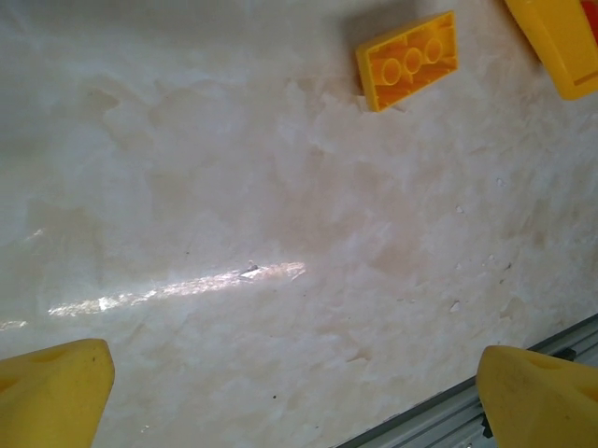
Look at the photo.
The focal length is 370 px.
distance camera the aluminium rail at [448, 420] Approximately 40.2 centimeters.
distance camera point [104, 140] Approximately 15.0 centimeters.
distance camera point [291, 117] Approximately 19.1 centimeters.
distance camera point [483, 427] Approximately 45.0 centimeters.
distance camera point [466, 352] Approximately 37.3 centimeters.
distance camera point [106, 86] Approximately 14.5 centimeters.
